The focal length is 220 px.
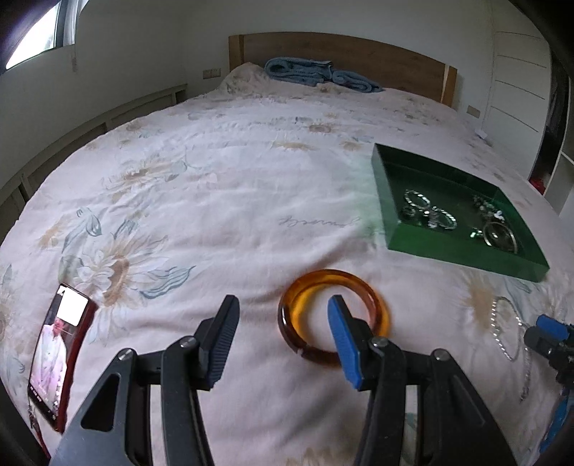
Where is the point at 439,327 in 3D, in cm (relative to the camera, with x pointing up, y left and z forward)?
(-6.9, -12.6, 13.6)

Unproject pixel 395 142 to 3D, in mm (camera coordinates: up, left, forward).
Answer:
(234, -264, 437)

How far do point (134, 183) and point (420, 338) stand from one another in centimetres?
40.7

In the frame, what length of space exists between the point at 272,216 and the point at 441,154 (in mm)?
513

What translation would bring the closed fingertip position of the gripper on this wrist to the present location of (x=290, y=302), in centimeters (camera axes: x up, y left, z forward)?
(-0.9, -0.4, 2.3)

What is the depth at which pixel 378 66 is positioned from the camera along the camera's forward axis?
45.31 inches

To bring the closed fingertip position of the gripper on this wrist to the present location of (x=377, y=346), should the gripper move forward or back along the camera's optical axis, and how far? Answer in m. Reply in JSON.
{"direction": "back", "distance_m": 0.059}

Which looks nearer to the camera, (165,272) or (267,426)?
(267,426)

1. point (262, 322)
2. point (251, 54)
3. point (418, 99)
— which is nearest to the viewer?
point (262, 322)

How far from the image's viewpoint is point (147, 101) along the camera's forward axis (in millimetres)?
1120

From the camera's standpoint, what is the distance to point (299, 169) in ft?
0.980

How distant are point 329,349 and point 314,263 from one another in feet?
0.242

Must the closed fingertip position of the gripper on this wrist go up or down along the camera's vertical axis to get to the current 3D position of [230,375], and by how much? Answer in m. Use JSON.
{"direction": "down", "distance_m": 0.051}

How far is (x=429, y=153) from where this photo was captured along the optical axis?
16.57 inches

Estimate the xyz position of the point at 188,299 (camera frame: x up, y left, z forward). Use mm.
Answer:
(-45, 74, 155)

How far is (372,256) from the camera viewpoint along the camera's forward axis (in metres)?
0.189

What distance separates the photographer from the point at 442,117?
93.7cm

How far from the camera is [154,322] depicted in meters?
0.139

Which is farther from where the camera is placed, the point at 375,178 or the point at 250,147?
the point at 250,147

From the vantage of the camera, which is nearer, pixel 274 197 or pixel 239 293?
pixel 239 293

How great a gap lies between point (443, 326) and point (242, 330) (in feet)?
0.522

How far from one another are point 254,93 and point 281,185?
1080 millimetres

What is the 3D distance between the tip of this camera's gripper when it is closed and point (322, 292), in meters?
0.047

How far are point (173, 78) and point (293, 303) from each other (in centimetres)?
202.5

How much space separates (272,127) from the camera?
459 mm

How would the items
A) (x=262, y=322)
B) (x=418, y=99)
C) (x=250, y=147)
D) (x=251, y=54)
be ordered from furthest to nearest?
(x=251, y=54) → (x=418, y=99) → (x=250, y=147) → (x=262, y=322)

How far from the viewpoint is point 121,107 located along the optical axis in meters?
0.906
